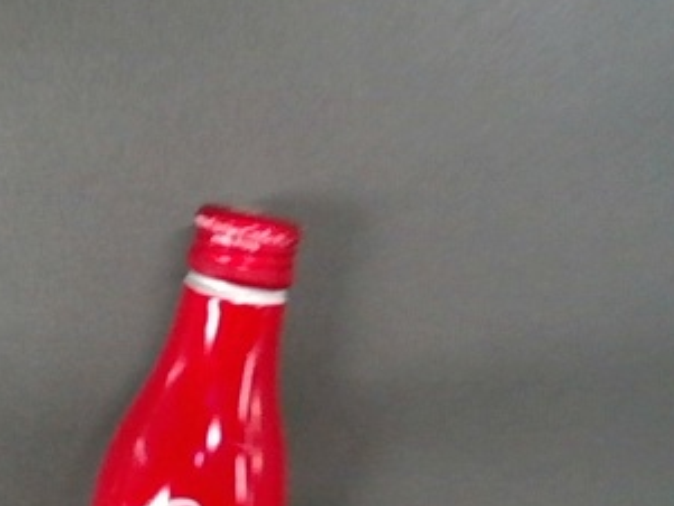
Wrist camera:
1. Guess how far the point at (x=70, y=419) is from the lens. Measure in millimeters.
Approximately 252mm
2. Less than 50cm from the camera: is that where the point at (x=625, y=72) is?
Yes
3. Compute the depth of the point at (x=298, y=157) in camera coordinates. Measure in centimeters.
Approximately 25.0cm
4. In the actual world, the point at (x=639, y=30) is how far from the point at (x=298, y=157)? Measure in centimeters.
Approximately 10.2cm
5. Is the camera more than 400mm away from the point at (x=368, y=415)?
No
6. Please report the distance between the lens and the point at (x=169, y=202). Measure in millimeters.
Approximately 248mm
